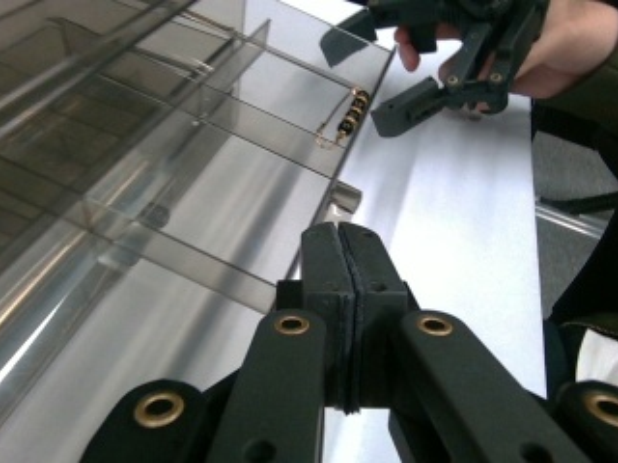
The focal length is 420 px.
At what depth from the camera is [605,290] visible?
0.438m

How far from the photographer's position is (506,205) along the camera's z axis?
29.4 centimetres

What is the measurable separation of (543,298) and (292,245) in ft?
3.550

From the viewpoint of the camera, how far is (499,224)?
28.0 cm

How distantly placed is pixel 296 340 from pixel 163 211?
18.3 cm

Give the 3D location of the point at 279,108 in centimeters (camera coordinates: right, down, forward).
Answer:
(-2.2, -9.1, 31.0)

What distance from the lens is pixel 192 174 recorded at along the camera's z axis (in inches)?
9.97

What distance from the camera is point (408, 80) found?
14.70 inches

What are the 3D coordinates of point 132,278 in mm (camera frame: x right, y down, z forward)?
(-87, 23, 203)

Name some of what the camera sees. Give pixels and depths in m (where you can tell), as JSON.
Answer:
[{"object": "drawer", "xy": [180, 222], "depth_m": 0.230}, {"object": "small metal knob", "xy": [346, 197]}, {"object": "small beaded chain", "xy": [344, 118]}]

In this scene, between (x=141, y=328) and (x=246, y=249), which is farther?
(x=246, y=249)

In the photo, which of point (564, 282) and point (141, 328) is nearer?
point (141, 328)

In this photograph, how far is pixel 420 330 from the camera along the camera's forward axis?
0.071 metres

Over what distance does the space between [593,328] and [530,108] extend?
0.685 ft

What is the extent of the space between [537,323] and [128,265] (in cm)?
22.3

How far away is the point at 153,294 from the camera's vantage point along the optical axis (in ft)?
0.659

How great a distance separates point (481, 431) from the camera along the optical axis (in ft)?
0.161

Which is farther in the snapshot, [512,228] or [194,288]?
[512,228]
